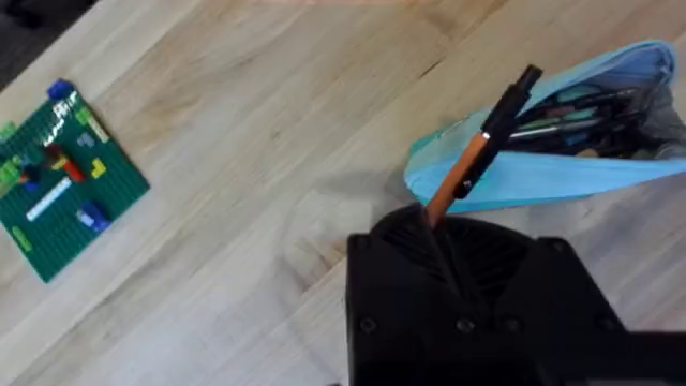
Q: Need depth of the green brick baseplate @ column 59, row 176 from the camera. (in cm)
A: 44.2 cm.
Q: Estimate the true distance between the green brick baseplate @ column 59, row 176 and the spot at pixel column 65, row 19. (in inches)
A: 50.4 in.
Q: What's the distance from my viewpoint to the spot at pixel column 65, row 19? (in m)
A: 1.371 m.
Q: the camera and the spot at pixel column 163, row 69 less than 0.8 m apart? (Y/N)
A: Y.
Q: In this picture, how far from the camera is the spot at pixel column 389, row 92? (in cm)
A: 41.5 cm.
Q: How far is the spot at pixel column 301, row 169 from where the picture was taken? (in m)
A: 0.418 m.
